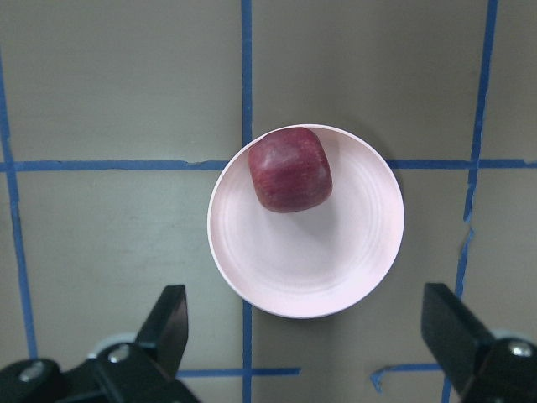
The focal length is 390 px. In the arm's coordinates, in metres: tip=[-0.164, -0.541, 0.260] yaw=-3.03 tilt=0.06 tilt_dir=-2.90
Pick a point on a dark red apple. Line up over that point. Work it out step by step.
Dark red apple: at (288, 163)
Spot straight below the gripper: (280, 202)
Gap right in the picture ~ 0.006 m
Gap up in the picture ~ 0.036 m
Picture right, in the arm's axes = (cos(yaw), sin(yaw)) = (cos(-3.03), sin(-3.03)) = (-0.994, -0.111)
Picture up, in the arm's axes = (-sin(yaw), cos(yaw)) = (0.111, -0.994)
Move = gap right * picture right + gap up * picture up = 0.006 * (-0.994, -0.111) + 0.036 * (0.111, -0.994) = (-0.002, -0.036) m
New position = tip + move = (-0.164, -0.541) + (-0.002, -0.036) = (-0.166, -0.577) m
Length of the move = sqrt((-0.002)**2 + (-0.036)**2) = 0.036 m
Lined up already (within 0.02 m)? 0.036 >= 0.02, so no
